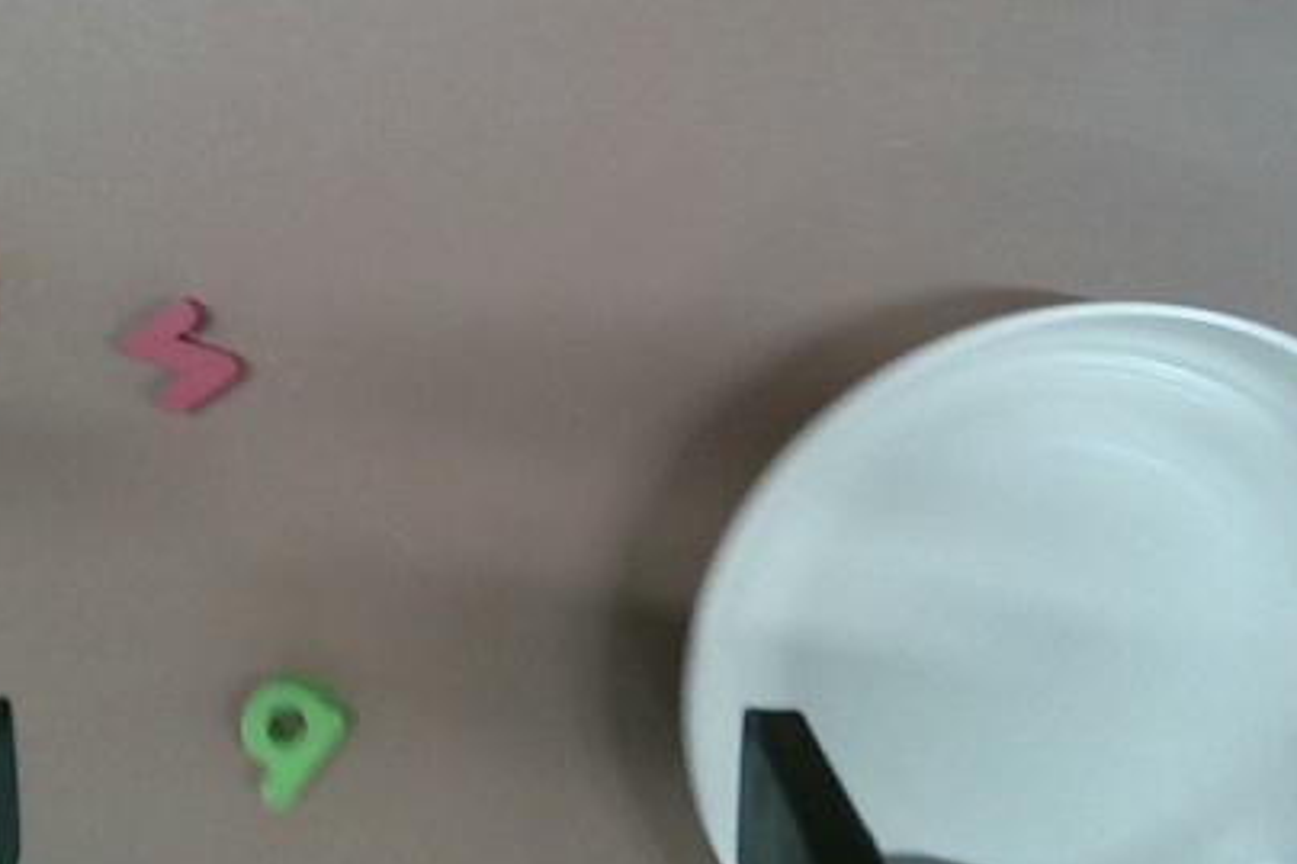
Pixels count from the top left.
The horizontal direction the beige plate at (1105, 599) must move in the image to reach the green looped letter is left.
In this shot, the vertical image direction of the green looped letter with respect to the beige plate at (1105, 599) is down.
